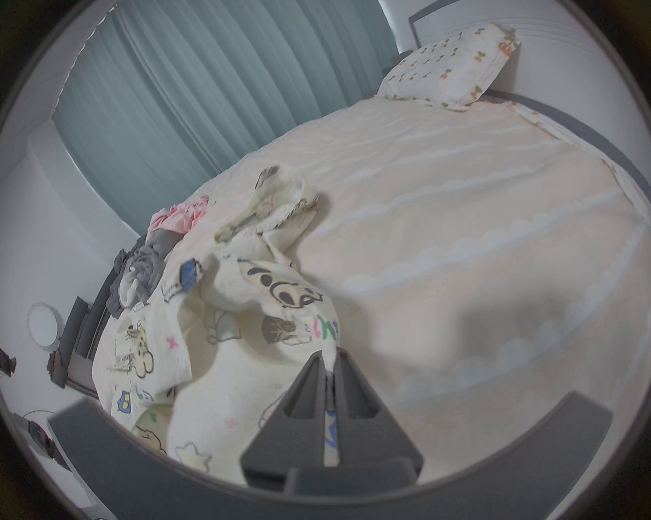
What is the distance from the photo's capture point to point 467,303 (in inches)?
3.38

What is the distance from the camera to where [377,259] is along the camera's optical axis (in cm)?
13.3

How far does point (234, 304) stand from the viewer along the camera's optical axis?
11.9cm

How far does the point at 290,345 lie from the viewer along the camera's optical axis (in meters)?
0.112

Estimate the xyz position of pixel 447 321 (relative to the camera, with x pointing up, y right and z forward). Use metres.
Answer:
(-0.036, 0.071, 0.087)

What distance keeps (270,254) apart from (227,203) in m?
0.351

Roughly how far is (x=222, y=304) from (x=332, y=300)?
85 mm

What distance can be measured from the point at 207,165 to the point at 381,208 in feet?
5.630

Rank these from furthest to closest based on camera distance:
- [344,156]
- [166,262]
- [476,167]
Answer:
[166,262] > [344,156] > [476,167]

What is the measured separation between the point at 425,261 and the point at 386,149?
218 mm

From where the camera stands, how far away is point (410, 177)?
0.175 meters

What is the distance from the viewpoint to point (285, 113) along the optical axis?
104.0 centimetres

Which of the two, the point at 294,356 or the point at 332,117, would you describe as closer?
the point at 294,356

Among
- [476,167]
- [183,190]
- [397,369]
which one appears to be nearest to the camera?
[397,369]

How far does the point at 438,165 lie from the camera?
17.0 cm

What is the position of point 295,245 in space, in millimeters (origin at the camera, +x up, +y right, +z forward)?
(15, -30, 178)

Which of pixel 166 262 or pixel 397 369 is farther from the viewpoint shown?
pixel 166 262

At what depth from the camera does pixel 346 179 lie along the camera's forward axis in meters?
0.223

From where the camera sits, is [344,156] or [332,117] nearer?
[344,156]

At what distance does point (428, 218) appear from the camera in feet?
0.429

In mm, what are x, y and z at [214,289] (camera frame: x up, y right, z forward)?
(-21, -82, 116)

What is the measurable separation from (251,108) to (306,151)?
1.124 metres

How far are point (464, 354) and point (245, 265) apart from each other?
0.147m
